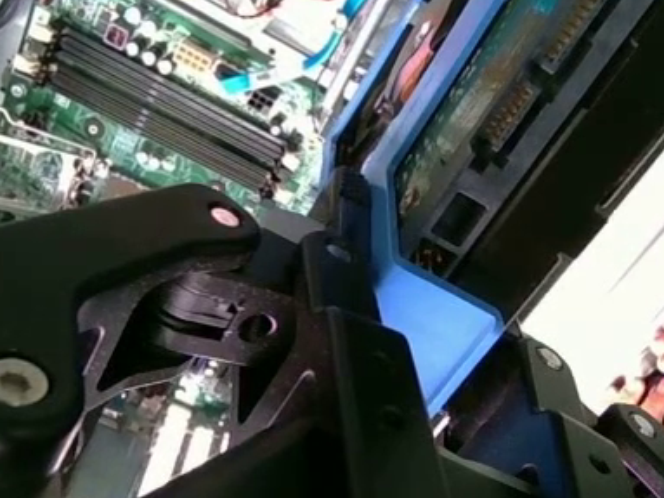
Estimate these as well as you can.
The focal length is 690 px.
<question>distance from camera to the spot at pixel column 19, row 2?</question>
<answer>0.36 metres</answer>
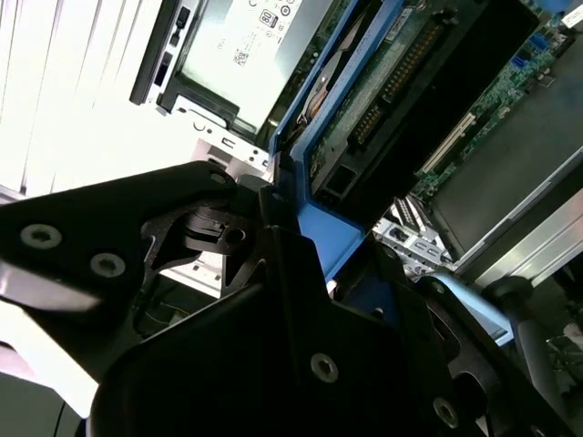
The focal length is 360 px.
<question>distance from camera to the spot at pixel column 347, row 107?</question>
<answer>0.14 metres</answer>
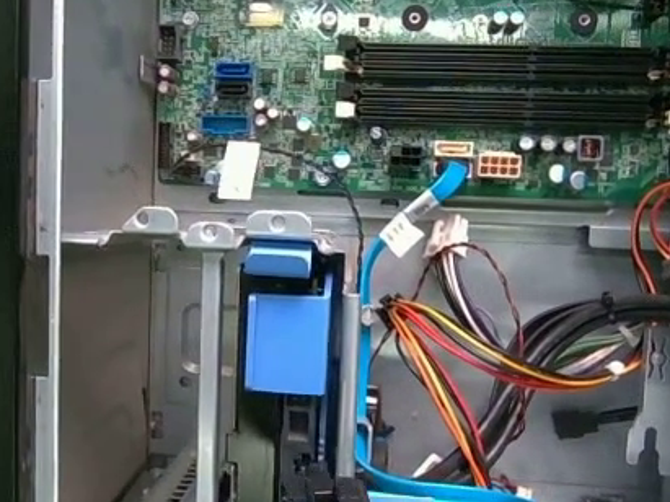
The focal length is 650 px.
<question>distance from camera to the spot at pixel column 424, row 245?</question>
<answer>0.32 metres</answer>
